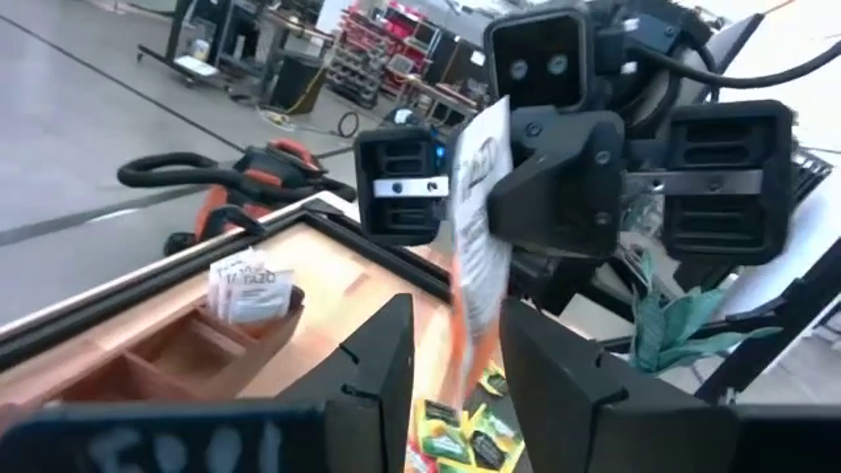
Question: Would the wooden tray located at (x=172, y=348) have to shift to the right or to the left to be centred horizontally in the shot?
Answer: Right.

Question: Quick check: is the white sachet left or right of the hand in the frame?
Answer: Left.

